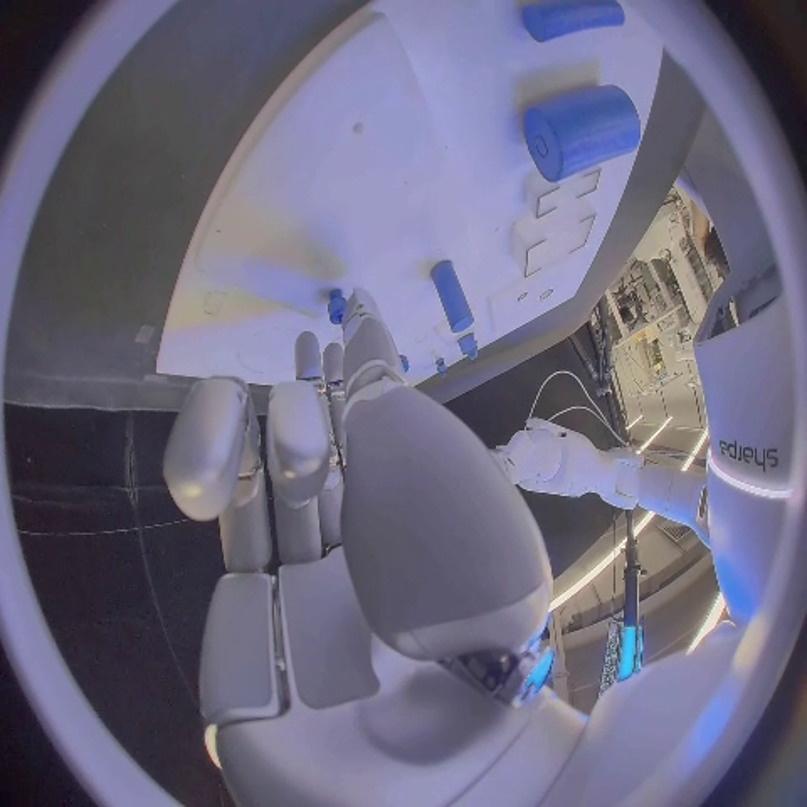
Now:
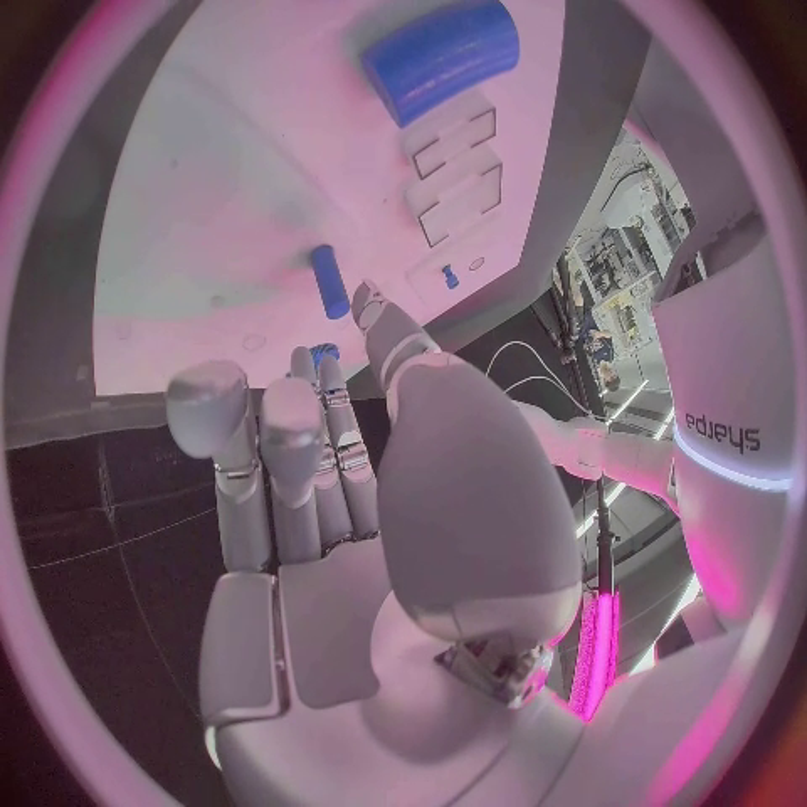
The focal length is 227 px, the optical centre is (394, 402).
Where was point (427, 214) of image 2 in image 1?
[534, 249]
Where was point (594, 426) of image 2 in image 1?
[631, 456]
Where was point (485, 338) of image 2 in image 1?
[527, 364]
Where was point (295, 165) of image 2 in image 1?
[450, 176]
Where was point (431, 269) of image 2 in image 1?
[512, 295]
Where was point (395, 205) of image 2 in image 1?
[506, 234]
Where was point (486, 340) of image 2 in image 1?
[528, 366]
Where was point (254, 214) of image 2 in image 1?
[399, 209]
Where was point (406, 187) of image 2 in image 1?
[515, 220]
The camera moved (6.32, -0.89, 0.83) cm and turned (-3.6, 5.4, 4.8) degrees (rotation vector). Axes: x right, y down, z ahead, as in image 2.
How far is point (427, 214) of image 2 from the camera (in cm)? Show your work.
Match in image 1: (534, 249)
Lens distortion: too large to triangulate
Depth by eye ~ 13.4 cm
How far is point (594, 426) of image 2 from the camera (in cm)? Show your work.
Match in image 1: (631, 456)
Lens distortion: too large to triangulate
Depth by eye ~ 38.8 cm
